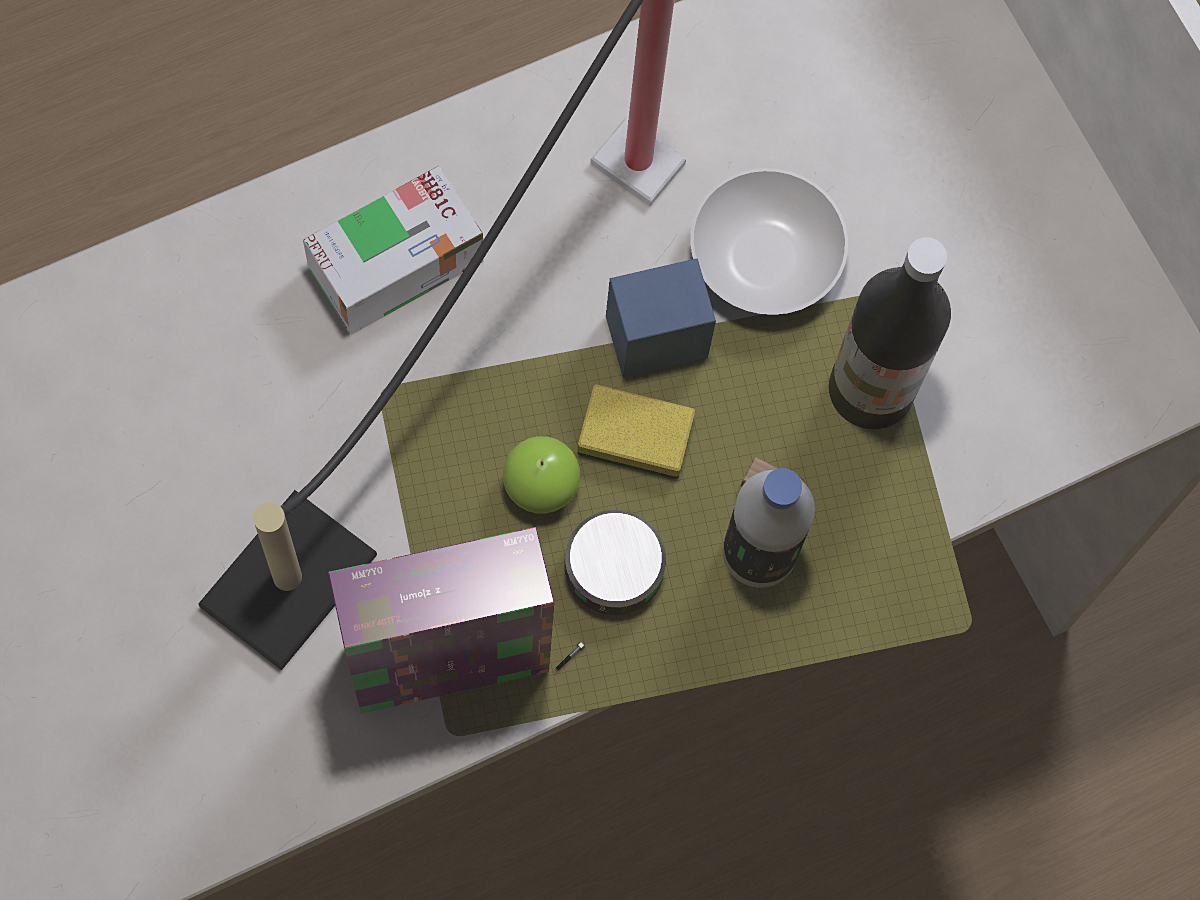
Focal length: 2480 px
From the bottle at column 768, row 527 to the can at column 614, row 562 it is 0.16 m.
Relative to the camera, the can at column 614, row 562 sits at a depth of 2.08 m.
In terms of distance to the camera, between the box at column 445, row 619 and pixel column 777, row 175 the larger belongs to pixel column 777, row 175.
